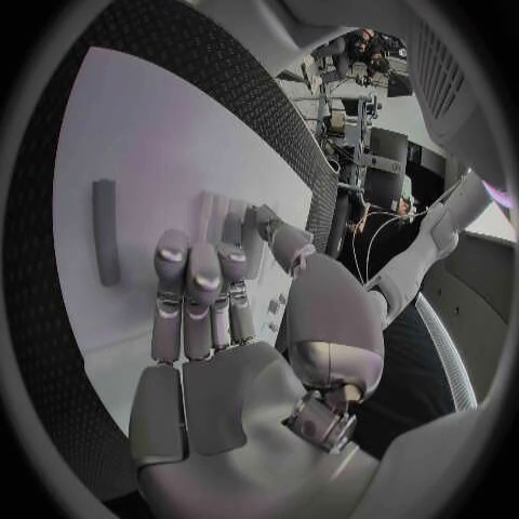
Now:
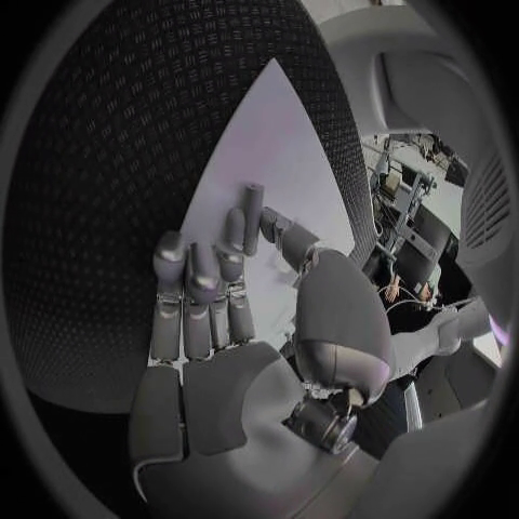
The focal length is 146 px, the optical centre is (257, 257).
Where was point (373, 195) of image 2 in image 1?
[322, 141]
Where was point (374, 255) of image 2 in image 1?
[341, 196]
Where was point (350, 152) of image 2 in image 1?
[256, 86]
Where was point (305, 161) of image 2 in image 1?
[180, 120]
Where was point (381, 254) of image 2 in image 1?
[348, 192]
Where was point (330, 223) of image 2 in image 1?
[262, 179]
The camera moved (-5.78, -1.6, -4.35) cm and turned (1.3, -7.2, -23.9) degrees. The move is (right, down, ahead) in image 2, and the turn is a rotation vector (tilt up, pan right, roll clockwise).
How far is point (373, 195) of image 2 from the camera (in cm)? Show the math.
Same point in image 1: (322, 141)
Lens distortion: too large to triangulate
Depth ≈ 94.8 cm
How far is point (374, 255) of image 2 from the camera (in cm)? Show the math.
Same point in image 1: (341, 196)
Lens distortion: too large to triangulate
Depth ≈ 102.1 cm
